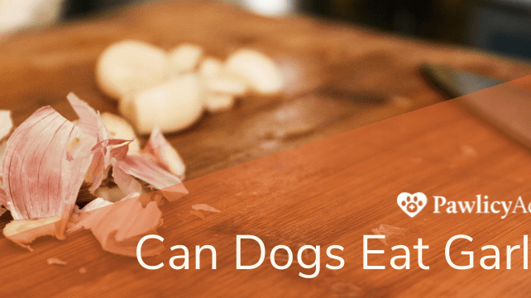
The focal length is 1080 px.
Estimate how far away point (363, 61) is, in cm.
35.6
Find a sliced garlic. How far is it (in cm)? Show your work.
Location: (165, 105)
Endpoints: (123, 115), (203, 94)
Size in pixels = sqrt((203 - 123)^2 + (115 - 94)^2) = 83 px
Physical size ≈ 2.3 cm
Depth = focal length * physical size / size in pixels = 1080 * 2.3 / 83 = 29.9 cm
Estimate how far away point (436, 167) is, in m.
0.289
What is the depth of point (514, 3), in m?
0.426
